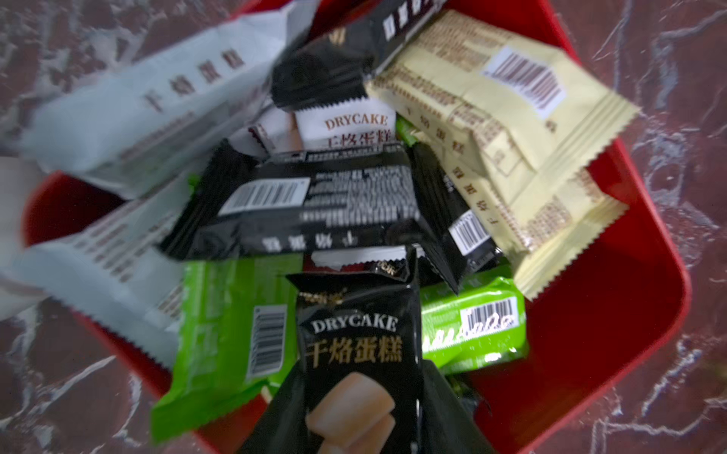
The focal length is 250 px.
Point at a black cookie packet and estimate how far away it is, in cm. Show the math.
Pixel: (359, 311)
Edges: (301, 358), (421, 349)
Size in pixels = √((421 − 301)² + (358 − 349)²) = 120 px
Real size ≈ 4.0 cm
Distance = focal length × real size ÷ size in pixels = 250 × 4.0 ÷ 120 = 8.3 cm
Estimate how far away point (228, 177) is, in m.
0.094
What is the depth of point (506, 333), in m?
0.119
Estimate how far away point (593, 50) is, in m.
0.146
